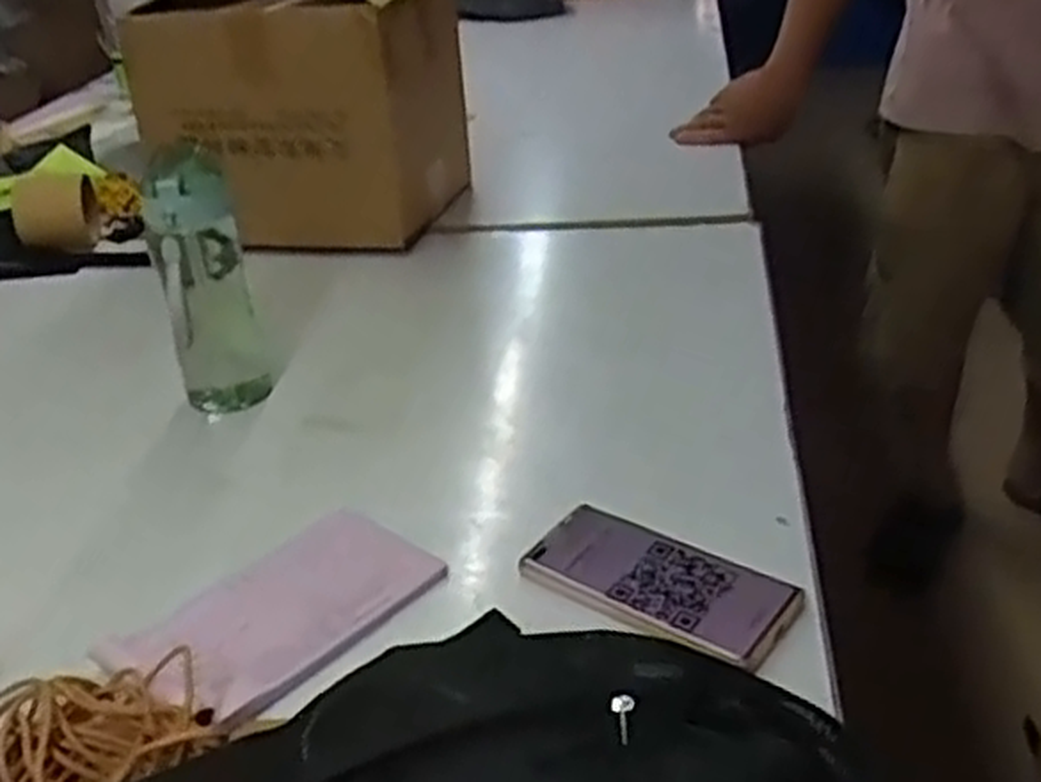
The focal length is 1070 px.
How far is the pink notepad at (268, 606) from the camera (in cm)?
66.1
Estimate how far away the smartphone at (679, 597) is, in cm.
66.5
